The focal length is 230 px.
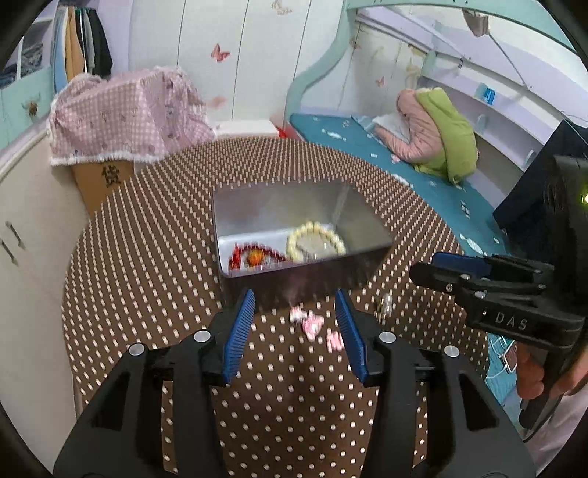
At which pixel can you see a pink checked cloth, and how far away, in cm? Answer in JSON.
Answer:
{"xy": [121, 117], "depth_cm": 57.1}

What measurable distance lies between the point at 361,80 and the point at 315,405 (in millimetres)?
1908

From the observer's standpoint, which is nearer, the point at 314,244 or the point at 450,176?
the point at 314,244

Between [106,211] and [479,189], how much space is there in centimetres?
194.2

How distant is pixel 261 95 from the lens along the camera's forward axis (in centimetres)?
133.3

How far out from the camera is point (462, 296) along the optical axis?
0.109m

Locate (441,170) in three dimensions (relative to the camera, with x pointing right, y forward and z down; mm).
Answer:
(914, 1151, -418)

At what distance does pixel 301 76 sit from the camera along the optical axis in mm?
1278

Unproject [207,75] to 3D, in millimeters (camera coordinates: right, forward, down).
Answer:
(-561, 1106, -1046)

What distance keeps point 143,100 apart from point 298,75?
43.58 inches

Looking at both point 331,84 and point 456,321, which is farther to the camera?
point 331,84

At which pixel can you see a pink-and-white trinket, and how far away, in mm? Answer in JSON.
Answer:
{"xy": [312, 325], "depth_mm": 181}

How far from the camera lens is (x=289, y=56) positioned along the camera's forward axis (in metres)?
1.159

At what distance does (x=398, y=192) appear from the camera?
379mm

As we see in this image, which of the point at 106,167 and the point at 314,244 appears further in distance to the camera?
the point at 106,167

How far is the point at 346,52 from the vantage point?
1193mm

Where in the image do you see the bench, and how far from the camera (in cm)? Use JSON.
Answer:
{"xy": [146, 294], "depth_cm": 17.9}

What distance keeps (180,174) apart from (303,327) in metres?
0.294

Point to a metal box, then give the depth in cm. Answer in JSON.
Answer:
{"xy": [304, 264], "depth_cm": 15.4}

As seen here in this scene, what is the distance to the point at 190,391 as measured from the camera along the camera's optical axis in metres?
0.049

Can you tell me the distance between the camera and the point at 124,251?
0.671ft
